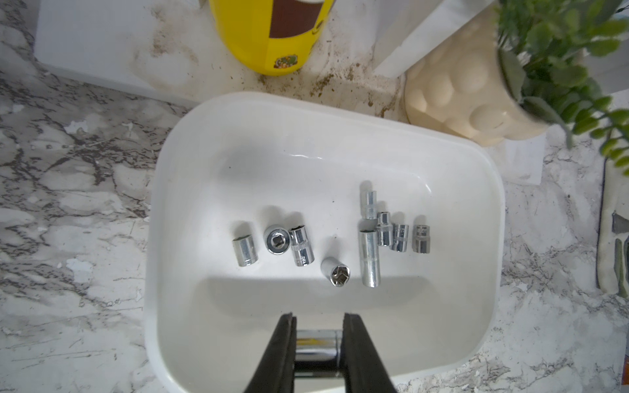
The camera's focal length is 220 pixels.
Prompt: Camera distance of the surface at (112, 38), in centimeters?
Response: 13.9 cm

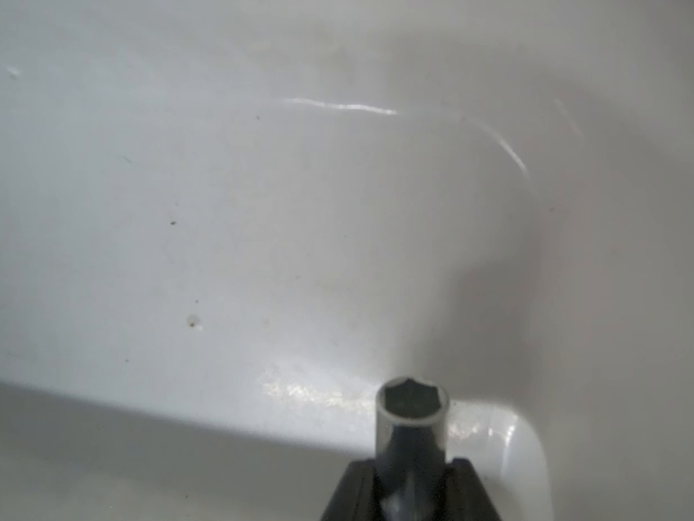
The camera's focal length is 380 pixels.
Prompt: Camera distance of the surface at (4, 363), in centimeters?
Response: 15.5 cm

